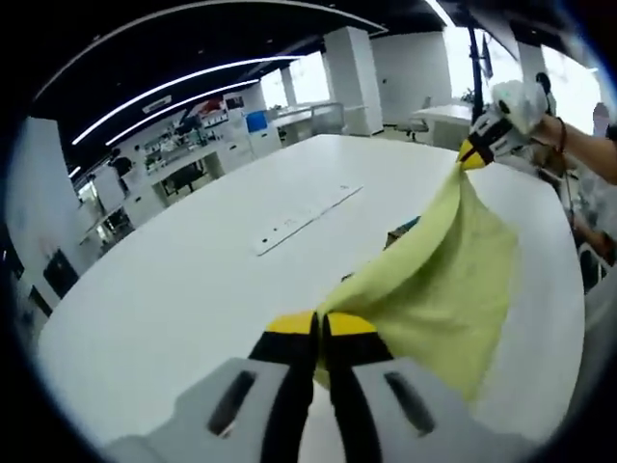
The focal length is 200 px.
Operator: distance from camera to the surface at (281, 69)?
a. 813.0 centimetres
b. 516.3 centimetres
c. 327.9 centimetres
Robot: b
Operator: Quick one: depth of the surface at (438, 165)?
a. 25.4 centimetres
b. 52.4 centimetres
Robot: b
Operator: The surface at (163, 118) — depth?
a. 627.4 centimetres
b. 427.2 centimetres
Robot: b
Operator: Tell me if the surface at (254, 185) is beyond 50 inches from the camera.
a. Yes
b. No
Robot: b
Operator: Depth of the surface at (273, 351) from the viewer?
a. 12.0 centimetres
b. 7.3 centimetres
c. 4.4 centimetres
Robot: b
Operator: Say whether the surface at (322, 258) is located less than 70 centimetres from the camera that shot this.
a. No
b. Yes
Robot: b
